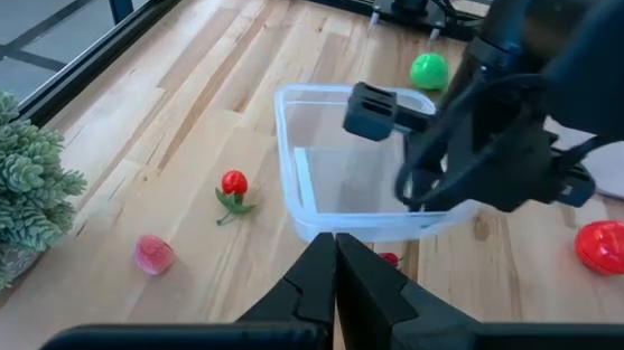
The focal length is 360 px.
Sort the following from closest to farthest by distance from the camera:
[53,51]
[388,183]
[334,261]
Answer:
1. [334,261]
2. [388,183]
3. [53,51]

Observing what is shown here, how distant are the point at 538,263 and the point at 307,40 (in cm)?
43.0

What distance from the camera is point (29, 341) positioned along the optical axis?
246mm

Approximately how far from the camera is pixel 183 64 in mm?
481

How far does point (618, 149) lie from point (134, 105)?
628 mm

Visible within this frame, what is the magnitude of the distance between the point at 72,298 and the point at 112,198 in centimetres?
9.6

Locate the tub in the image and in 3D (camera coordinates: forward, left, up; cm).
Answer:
(327, 176), at (36.5, -1.6, -0.1)

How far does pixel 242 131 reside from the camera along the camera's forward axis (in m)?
0.416

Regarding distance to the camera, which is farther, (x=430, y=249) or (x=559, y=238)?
(x=559, y=238)

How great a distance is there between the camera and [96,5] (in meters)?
2.304

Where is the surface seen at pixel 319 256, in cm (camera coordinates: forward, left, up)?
(8.6, -0.2, -2.0)

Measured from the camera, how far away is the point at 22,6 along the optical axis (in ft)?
7.122

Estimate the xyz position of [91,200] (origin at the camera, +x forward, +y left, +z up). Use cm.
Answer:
(32.7, 20.2, -2.4)

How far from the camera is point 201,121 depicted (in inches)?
16.38

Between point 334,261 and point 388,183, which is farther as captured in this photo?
point 388,183

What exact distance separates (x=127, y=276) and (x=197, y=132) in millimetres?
176

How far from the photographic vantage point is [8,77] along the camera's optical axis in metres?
1.762

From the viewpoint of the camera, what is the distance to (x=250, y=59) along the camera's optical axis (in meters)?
0.511
